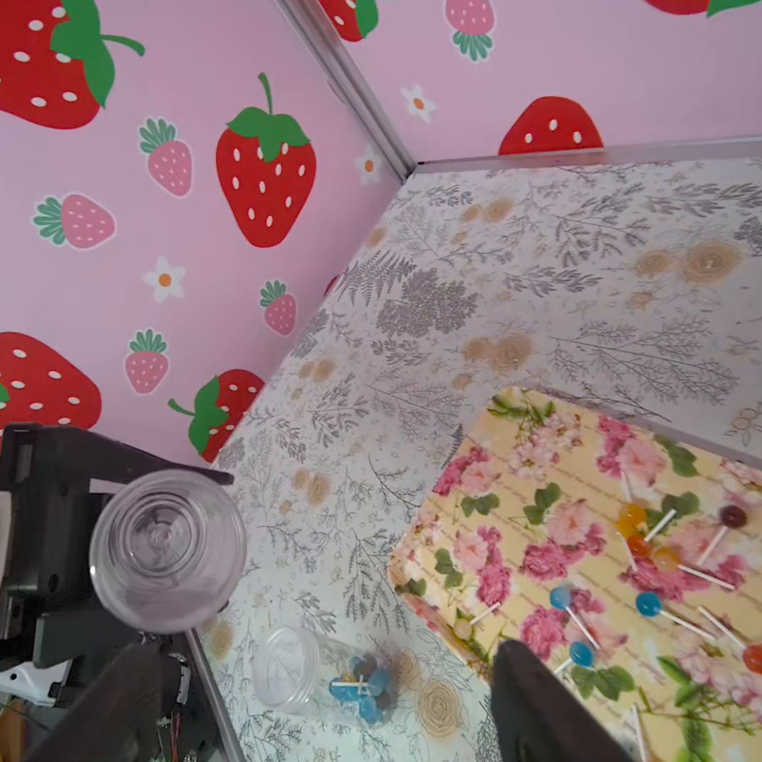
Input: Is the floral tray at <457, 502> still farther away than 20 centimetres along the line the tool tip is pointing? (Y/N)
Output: Y
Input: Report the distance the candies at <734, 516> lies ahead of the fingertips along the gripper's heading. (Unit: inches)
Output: about 7.4 inches
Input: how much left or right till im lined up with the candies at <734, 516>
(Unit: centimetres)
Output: 26.9 centimetres to the right
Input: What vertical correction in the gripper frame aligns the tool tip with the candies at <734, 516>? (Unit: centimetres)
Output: 11.2 centimetres down
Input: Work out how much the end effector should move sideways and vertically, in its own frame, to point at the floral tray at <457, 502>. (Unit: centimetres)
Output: 12.6 centimetres to the right and 19.0 centimetres down
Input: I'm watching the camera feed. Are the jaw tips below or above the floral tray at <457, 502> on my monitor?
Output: below
